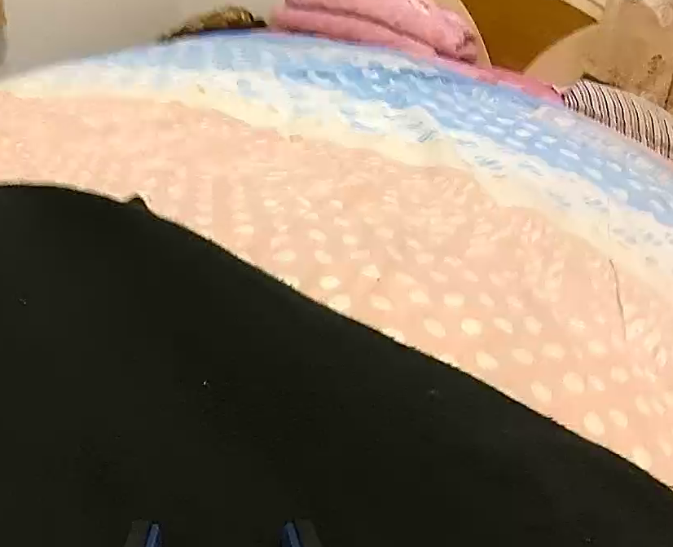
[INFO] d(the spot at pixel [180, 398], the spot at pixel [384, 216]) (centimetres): 20.3
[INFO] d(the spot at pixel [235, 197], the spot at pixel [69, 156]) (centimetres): 18.1
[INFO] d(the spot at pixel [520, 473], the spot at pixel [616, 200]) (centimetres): 50.7
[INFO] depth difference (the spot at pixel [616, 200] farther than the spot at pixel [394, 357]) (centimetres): 37.0
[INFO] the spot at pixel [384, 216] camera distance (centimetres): 30.7
